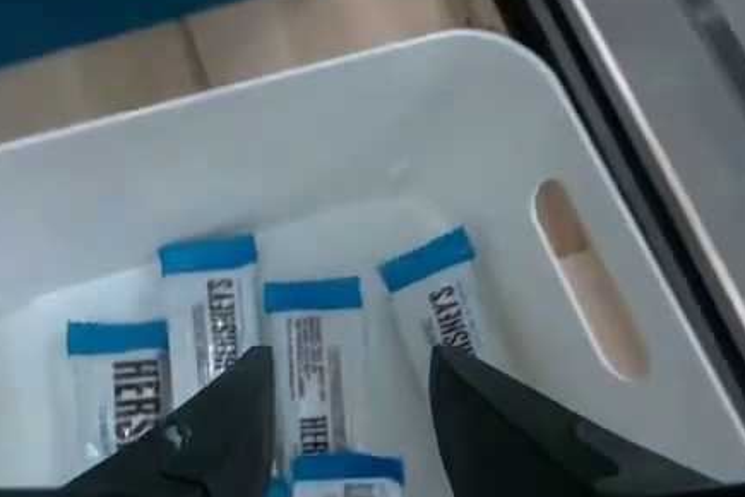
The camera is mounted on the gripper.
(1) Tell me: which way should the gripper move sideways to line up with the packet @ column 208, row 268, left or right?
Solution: left
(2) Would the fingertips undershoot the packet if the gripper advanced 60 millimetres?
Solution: yes
